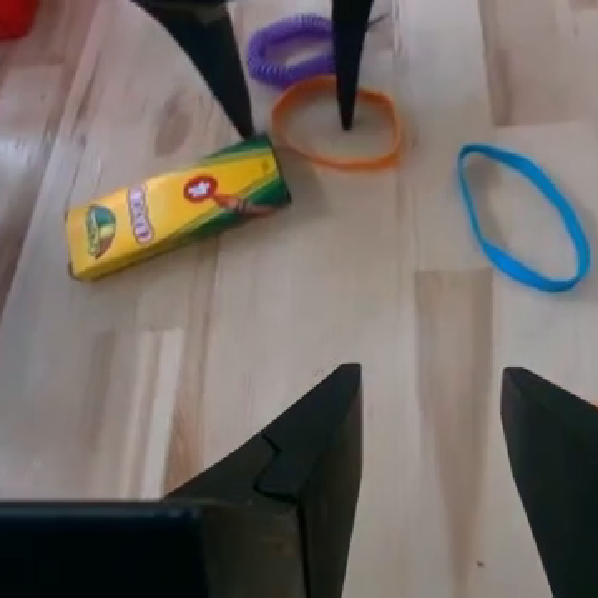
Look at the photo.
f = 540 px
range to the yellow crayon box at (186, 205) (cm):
23.0
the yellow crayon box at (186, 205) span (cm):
9.6
